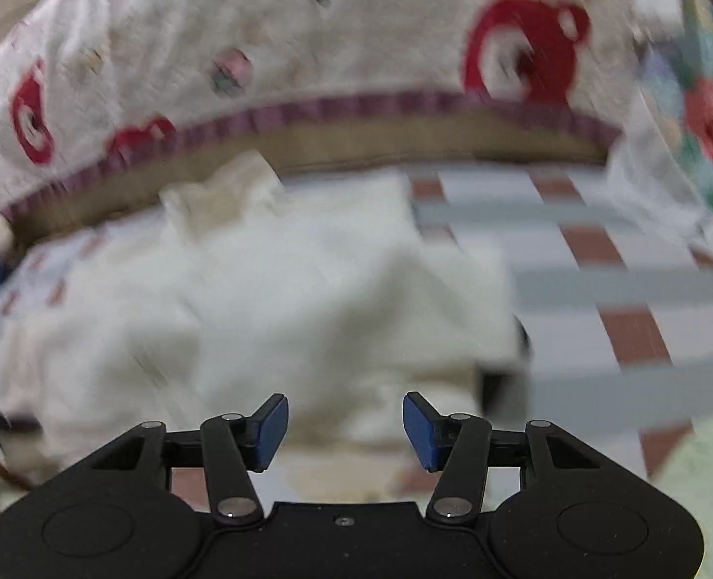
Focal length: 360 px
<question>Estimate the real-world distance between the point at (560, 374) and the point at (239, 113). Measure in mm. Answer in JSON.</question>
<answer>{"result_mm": 565}</answer>
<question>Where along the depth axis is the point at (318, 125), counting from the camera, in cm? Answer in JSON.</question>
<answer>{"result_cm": 53.2}</answer>
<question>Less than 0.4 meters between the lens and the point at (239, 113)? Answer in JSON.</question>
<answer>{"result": false}</answer>
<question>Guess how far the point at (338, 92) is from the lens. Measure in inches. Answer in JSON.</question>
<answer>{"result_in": 19.3}</answer>
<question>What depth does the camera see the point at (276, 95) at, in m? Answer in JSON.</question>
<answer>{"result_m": 0.498}</answer>
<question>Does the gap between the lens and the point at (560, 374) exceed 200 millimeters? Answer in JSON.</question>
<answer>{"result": true}</answer>
